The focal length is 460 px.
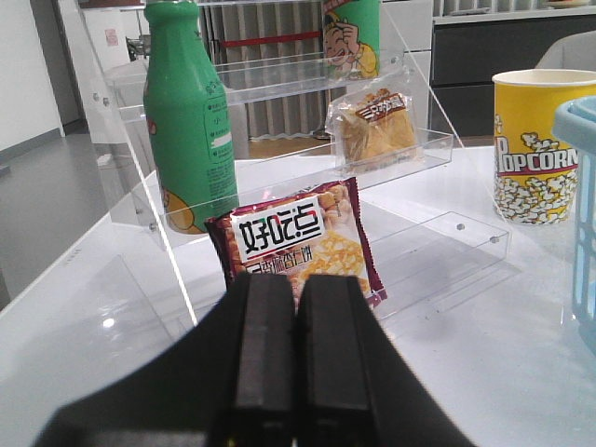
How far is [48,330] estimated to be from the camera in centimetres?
44.5

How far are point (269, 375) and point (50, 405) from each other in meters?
0.355

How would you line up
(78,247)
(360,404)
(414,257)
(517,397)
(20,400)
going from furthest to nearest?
(78,247), (414,257), (20,400), (517,397), (360,404)

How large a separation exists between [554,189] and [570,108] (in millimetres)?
238

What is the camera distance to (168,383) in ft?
0.231

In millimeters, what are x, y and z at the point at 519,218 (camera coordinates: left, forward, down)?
(-276, 577, 19)

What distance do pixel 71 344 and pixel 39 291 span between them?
5.00 inches

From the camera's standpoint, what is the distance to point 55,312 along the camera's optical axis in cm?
47.4

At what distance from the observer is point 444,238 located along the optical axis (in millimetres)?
558

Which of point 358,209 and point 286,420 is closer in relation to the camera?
point 286,420

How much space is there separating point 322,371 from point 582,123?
0.299 m

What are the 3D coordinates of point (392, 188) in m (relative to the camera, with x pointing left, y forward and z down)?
(-0.151, 0.734, -0.023)

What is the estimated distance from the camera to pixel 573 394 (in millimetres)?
325

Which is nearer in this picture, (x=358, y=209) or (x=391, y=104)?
(x=358, y=209)

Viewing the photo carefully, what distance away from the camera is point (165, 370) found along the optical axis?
2.91 inches

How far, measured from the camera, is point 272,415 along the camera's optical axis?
72 millimetres

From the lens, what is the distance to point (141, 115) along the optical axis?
407 millimetres

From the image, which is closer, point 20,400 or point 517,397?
point 517,397

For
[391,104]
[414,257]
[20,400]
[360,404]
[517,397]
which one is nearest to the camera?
[360,404]

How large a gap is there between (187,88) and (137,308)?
9.61 inches

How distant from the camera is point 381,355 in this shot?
0.084 metres

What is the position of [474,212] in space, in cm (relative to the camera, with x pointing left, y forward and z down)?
(-23.8, 62.1, 1.3)

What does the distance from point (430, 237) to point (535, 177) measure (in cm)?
14.1
